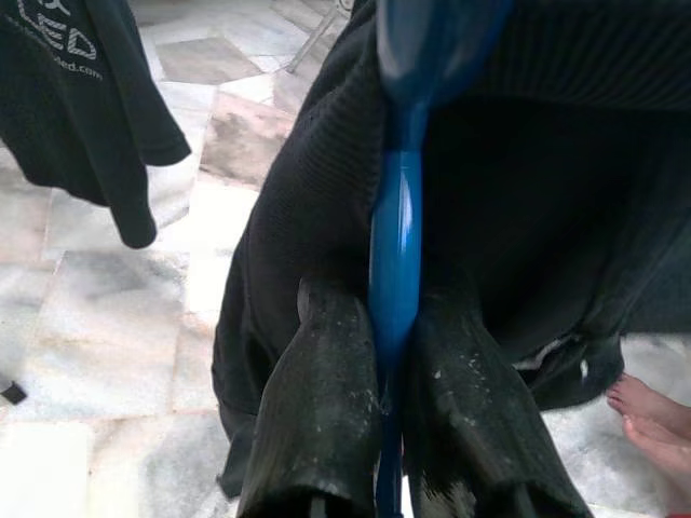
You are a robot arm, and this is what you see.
<question>Of point (x=315, y=255) and point (x=232, y=183), which lies nearer to the camera?</question>
<answer>point (x=315, y=255)</answer>
<question>how far away is point (x=229, y=140) from the camera in this shot
Measure in centimetres. Just the number.</question>
<answer>114.8</answer>
<question>From where this photo was taken, how far away is point (x=100, y=354)? Measure in centimetres. Just the number.</question>
<answer>79.6</answer>
<question>Find the real distance, not the image one, between point (x=315, y=255) and point (x=232, y=183). Measure in centimetres. Just the number.</question>
<answer>101.9</answer>
